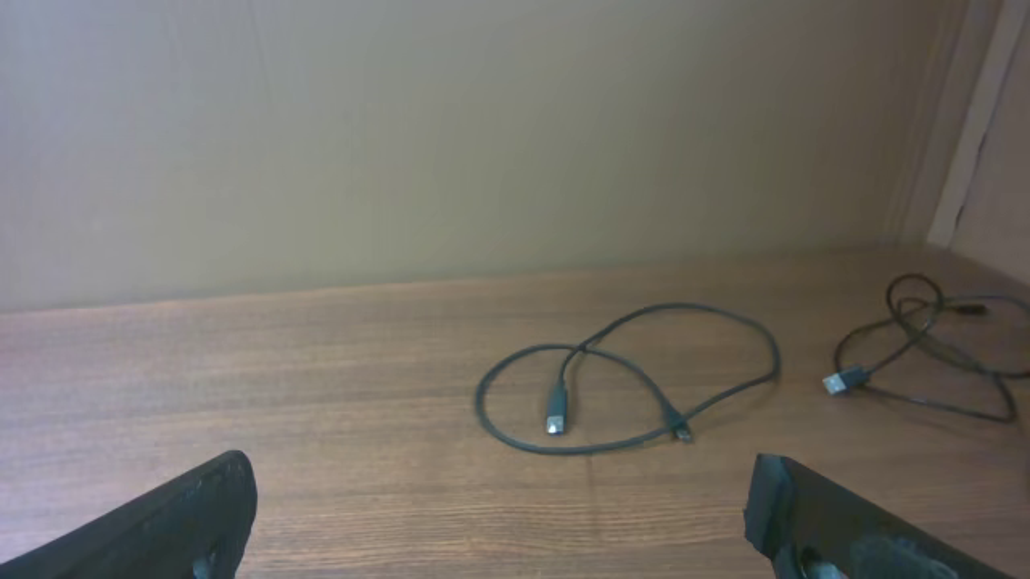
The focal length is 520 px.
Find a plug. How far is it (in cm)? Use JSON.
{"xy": [848, 378], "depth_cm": 39.3}
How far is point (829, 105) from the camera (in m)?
0.575
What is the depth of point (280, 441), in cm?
38.8
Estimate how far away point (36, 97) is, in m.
0.542
